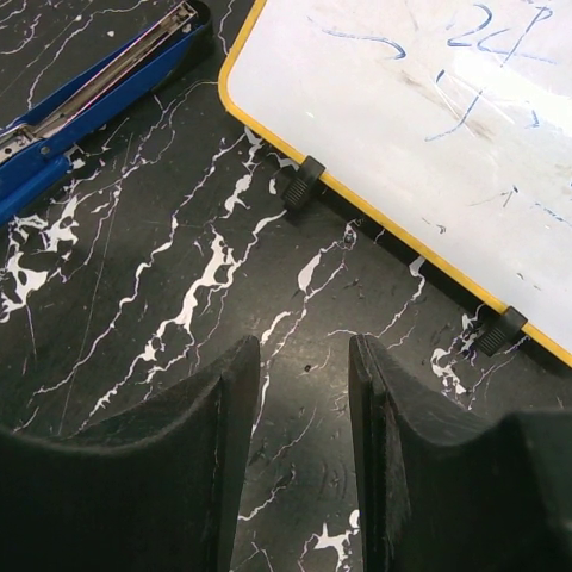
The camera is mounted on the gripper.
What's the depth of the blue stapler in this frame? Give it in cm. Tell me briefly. It's about 27.9 cm away.
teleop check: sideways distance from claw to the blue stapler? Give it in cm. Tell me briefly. Probably 18.0 cm left.
